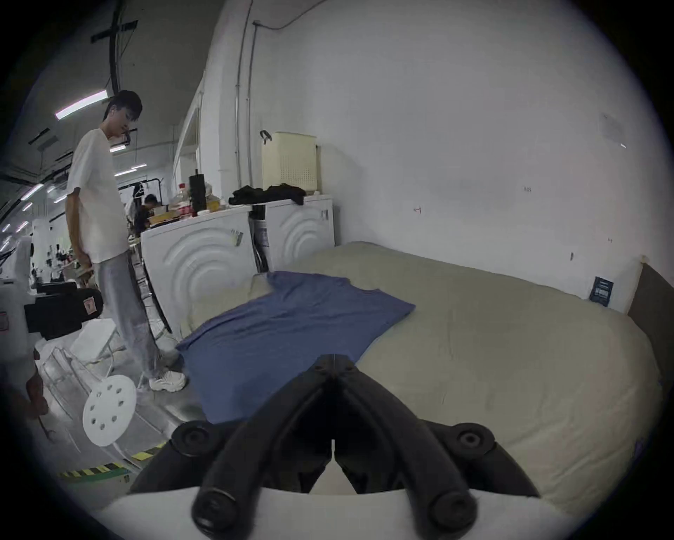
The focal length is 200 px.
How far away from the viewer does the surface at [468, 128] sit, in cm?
About 73.6 cm from the camera.
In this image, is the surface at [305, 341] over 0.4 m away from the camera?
yep
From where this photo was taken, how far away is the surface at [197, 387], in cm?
Maybe 37.2 cm.
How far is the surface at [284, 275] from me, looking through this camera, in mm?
Roughly 888 mm.
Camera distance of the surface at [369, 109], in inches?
It's roughly 41.9 in from the lens.
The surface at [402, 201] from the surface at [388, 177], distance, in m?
Just about 0.184 m.
